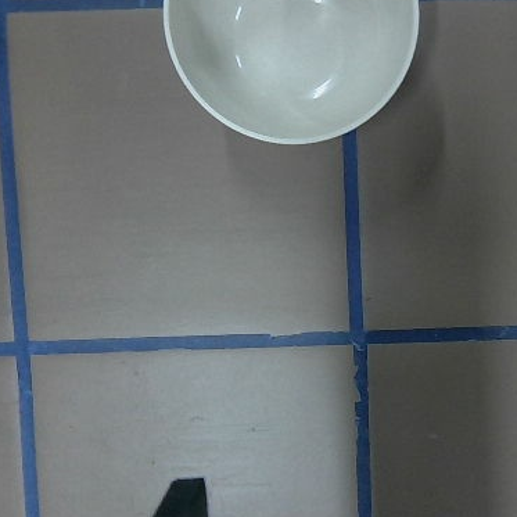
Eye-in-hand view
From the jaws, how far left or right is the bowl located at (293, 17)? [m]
0.054 metres left
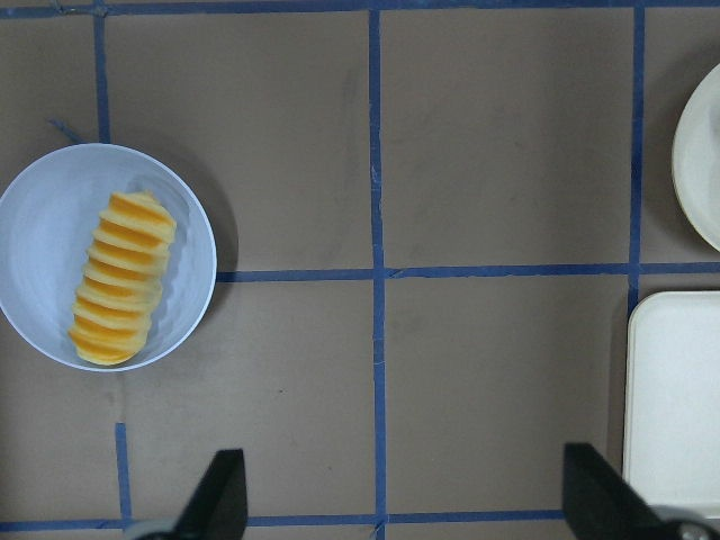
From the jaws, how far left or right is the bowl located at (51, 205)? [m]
0.295 metres left
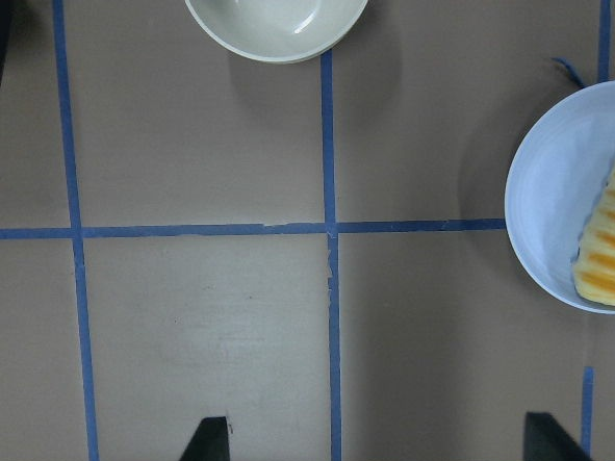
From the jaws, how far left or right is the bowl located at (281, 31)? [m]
0.062 metres left
